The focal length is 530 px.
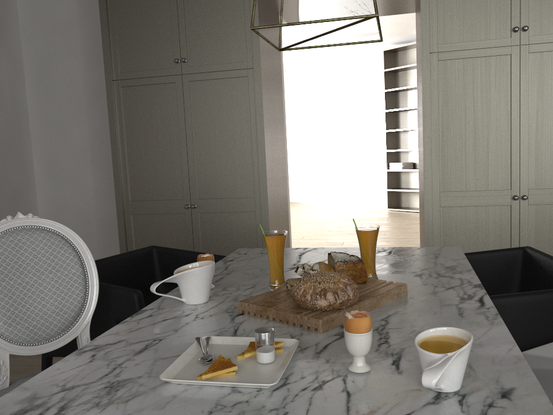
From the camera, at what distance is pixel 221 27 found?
327 centimetres

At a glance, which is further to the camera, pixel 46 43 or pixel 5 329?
pixel 46 43

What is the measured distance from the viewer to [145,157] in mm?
3482

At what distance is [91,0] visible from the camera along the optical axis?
13.1ft

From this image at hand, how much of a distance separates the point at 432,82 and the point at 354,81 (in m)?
5.88

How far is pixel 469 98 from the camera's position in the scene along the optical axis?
298 cm

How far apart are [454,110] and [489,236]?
0.76m

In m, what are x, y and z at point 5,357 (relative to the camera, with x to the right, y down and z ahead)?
(-0.73, 0.41, 1.43)

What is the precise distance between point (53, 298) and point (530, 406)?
1.27m

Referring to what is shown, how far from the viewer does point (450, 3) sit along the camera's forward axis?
9.68 ft

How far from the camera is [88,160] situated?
4146 mm

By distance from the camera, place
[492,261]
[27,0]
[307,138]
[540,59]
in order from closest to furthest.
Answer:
[492,261] → [540,59] → [27,0] → [307,138]

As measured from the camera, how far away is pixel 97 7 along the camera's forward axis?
3.98 m

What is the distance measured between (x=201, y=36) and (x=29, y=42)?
1701 mm

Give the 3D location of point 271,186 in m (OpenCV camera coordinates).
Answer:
(-0.03, -0.14, 3.38)

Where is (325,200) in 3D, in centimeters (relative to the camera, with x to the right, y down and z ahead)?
(89, -13, 952)

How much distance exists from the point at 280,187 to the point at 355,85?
219 inches

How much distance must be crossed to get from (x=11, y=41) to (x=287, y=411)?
4.17 meters

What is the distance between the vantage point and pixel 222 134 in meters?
3.34

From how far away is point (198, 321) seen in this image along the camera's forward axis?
124 centimetres

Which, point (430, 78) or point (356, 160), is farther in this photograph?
point (356, 160)

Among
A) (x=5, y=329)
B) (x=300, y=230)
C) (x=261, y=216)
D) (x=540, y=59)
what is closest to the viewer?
(x=5, y=329)

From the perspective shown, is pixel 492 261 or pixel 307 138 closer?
pixel 492 261
